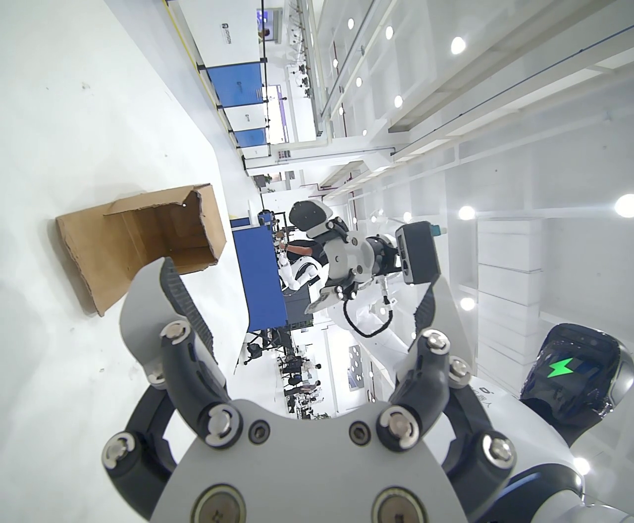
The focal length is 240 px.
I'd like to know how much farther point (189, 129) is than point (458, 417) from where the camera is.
approximately 448 mm

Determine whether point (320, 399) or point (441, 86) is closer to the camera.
point (441, 86)

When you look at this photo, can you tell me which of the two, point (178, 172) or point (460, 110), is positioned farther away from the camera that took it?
point (460, 110)

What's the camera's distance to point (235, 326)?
approximately 630 mm

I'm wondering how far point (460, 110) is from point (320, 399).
approximately 7726 mm

